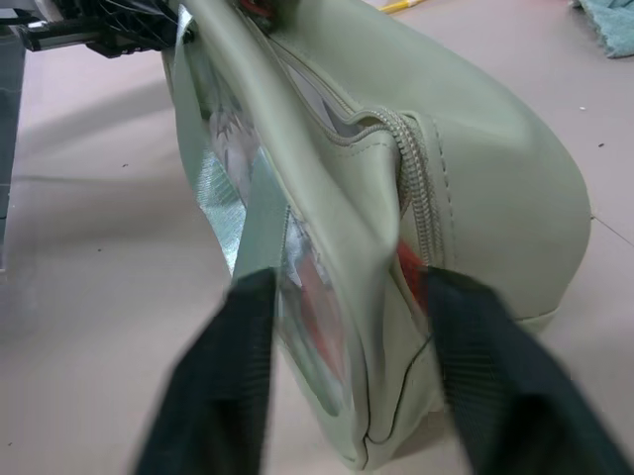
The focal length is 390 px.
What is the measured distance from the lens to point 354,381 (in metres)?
0.088

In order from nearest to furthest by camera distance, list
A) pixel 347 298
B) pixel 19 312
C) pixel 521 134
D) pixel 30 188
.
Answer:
pixel 347 298 → pixel 521 134 → pixel 19 312 → pixel 30 188

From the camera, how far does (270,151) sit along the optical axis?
0.282 feet

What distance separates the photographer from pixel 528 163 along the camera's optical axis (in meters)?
0.102

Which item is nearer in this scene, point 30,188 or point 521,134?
point 521,134

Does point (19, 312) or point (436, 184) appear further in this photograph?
point (19, 312)

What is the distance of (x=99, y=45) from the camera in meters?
0.242

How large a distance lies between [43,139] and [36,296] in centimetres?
21.7

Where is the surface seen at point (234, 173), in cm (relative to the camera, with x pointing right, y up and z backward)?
(-3.7, 3.0, -18.1)

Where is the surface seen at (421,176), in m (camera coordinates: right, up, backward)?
(0.025, 0.015, -0.091)

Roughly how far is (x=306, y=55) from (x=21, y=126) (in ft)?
1.439

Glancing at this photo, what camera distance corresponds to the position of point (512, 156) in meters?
0.099

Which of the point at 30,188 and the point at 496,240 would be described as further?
the point at 30,188

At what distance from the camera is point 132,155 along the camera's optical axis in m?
0.352

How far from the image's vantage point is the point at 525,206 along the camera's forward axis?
104 mm

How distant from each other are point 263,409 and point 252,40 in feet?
0.290

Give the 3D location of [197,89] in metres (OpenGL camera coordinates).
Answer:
(-0.052, 0.067, -0.173)

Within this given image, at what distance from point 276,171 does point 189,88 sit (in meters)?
0.117

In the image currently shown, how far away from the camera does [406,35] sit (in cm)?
12.1

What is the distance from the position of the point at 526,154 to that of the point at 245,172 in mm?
108

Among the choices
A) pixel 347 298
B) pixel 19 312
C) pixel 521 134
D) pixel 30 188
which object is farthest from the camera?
pixel 30 188

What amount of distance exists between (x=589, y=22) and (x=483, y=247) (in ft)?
1.372

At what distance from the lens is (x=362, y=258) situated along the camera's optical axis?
7.7cm
